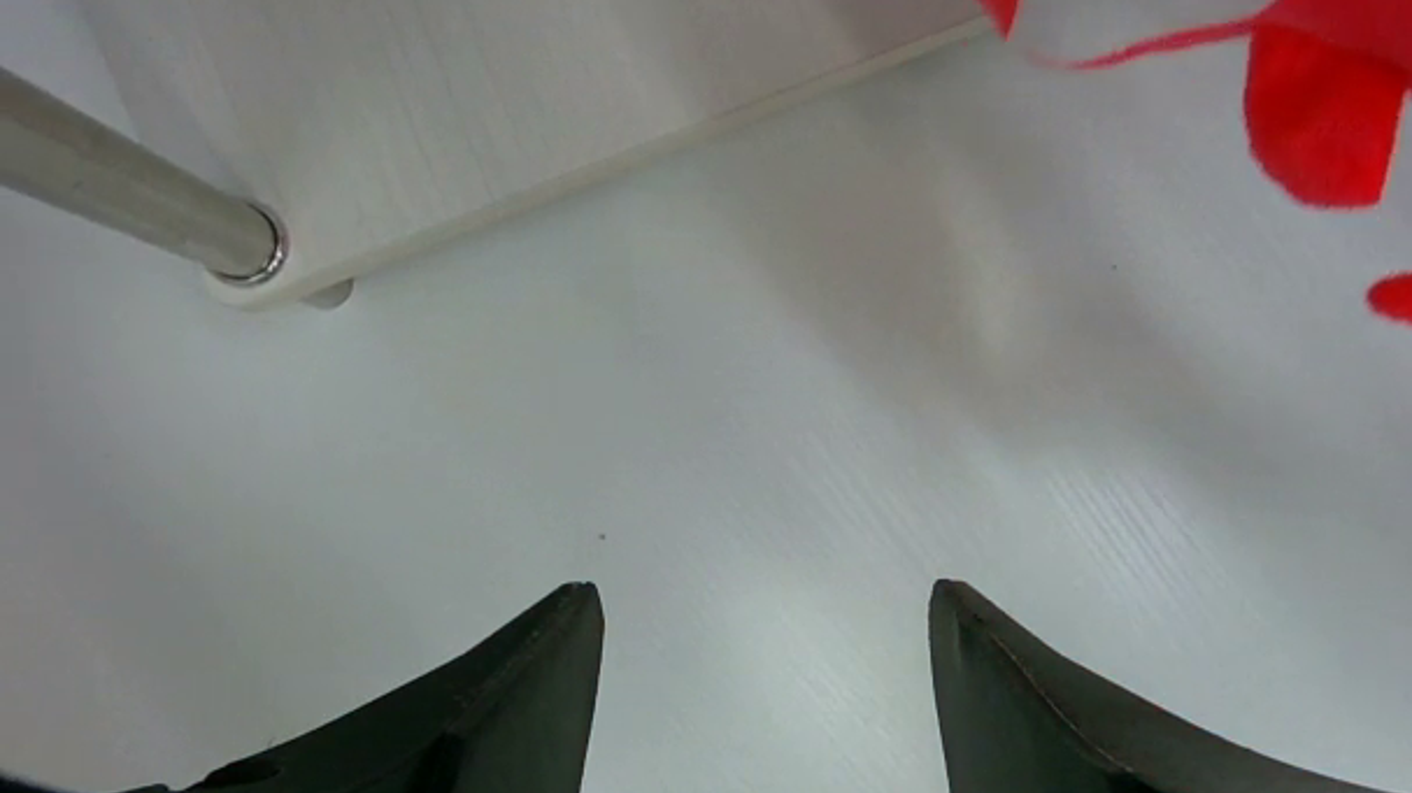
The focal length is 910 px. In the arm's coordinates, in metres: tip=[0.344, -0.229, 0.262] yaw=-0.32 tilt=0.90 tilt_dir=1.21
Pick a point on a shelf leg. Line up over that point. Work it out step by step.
Shelf leg: at (129, 198)
Where the gripper would land: (738, 552)
Gap right in the image ≈ -0.162 m
Gap up in the image ≈ 0.099 m
Image right, in the arm's axes = (cos(yaw), sin(yaw)) = (cos(-0.32), sin(-0.32)) = (0.949, -0.315)
Image up, in the arm's axes = (-sin(yaw), cos(yaw)) = (0.315, 0.949)
Move = gap right × image right + gap up × image up = -0.162 × (0.949, -0.315) + 0.099 × (0.315, 0.949) = (-0.123, 0.145) m
New position = tip + move = (0.344, -0.229) + (-0.123, 0.145) = (0.221, -0.084) m
Length of the move = √((-0.123)² + 0.145²) = 0.190 m
Already lined up (within 0.02 m)? 0.190 ≥ 0.02, so no
